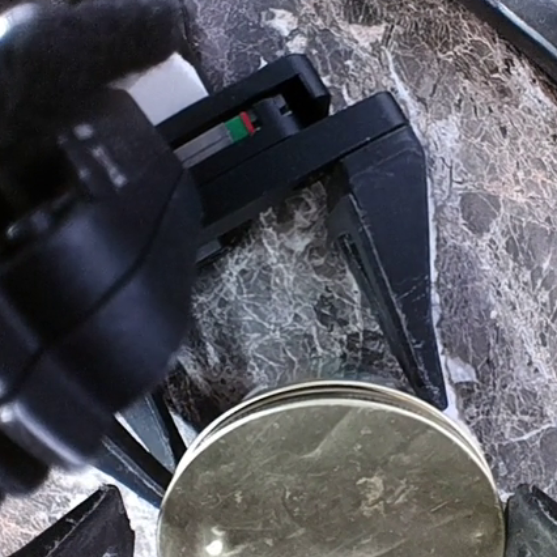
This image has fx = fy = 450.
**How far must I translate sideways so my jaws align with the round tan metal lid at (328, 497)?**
right by 0.003 m

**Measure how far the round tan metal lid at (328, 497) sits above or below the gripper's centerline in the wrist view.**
up by 0.011 m

